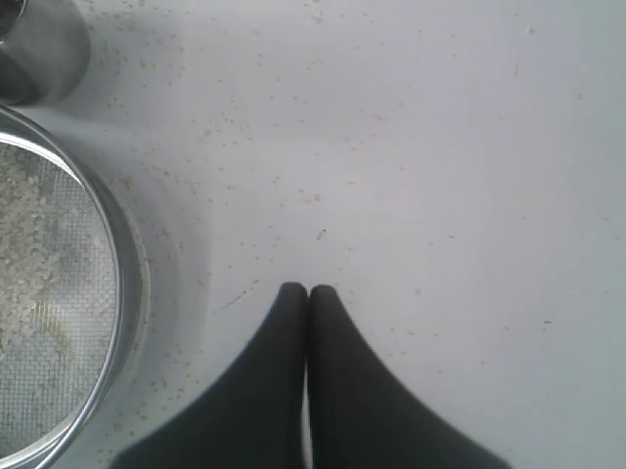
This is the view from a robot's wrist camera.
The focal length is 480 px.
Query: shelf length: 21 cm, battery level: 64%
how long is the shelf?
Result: 21 cm
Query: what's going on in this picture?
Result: a dark two-fingered gripper is over a white surface dotted with crumbs, with a round mesh sieve and a shiny metal container at the left edge.
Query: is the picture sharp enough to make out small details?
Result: yes, it's clear enough to see tiny specks and the fine mesh.
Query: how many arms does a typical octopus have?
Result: an octopus has eight arms.
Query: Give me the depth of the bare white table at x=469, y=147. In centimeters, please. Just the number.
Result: 30.6
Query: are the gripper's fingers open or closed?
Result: they look closed, or very nearly so.
